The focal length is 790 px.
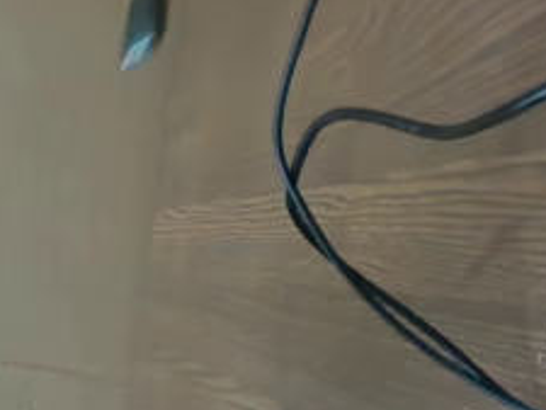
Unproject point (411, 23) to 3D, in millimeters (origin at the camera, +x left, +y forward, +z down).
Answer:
(-82, 520, -113)

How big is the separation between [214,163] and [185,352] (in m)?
0.199

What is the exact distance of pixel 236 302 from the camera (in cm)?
70.6

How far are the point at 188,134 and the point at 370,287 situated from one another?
1.575ft

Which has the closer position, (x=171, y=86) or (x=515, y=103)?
(x=515, y=103)

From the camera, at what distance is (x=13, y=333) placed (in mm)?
930

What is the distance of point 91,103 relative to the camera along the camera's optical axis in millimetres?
994

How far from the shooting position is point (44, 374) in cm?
94.3

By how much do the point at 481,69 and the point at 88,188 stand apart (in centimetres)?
63.7

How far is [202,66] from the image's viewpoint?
0.931 m

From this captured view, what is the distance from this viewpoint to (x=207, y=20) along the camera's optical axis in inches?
37.04

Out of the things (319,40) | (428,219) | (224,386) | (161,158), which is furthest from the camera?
(161,158)

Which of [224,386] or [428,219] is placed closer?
[428,219]

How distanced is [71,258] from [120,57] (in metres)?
0.269

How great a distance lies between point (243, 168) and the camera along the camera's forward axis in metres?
0.745

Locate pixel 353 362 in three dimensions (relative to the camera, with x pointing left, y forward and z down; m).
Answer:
(-0.048, 0.510, 0.099)

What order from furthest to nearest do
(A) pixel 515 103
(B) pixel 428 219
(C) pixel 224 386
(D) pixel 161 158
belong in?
(D) pixel 161 158 > (C) pixel 224 386 > (B) pixel 428 219 > (A) pixel 515 103

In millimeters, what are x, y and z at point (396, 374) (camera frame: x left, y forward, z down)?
(-67, 467, 96)

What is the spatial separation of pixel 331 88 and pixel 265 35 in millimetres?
168

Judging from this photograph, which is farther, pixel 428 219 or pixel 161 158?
pixel 161 158

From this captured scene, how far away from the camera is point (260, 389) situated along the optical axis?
626mm

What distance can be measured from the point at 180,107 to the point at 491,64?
595 mm

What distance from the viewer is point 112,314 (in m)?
0.985
